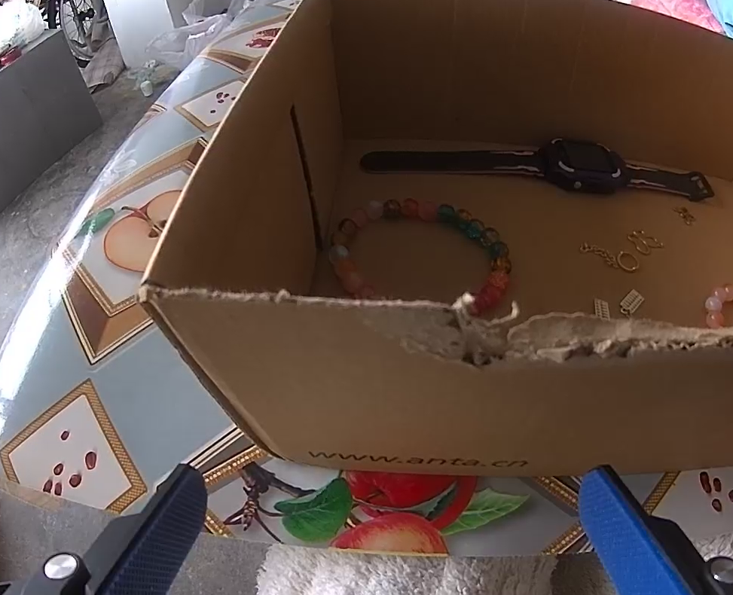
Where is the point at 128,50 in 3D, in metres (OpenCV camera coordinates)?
(-0.980, -1.043, 1.535)

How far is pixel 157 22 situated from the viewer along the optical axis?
4.738ft

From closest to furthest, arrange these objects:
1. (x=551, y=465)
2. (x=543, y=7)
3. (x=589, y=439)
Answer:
(x=589, y=439), (x=551, y=465), (x=543, y=7)

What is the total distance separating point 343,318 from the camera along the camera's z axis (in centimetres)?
7.8

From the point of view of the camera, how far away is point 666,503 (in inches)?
5.78

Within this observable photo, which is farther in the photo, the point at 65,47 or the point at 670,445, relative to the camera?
the point at 65,47

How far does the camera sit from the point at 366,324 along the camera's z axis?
0.257 feet

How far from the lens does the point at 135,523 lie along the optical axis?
76 millimetres

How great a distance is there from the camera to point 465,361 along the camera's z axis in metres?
0.084

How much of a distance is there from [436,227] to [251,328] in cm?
18.1

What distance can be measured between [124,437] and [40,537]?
0.711 m

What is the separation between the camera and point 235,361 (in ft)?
0.321

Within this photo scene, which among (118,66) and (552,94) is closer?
(552,94)

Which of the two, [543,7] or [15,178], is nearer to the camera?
[543,7]

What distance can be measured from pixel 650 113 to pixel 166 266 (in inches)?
12.26

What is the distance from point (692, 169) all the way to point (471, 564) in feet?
1.058

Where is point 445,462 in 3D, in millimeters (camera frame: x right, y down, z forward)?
(27, 55, 147)

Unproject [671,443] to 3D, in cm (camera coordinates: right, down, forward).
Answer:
(9.7, 4.4, 11.8)

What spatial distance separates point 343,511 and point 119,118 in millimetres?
1614

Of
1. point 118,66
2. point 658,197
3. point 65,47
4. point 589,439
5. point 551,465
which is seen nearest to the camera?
point 589,439

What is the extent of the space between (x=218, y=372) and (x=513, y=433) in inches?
3.09

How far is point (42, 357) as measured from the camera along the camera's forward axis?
0.207 m

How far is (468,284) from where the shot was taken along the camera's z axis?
0.741 ft
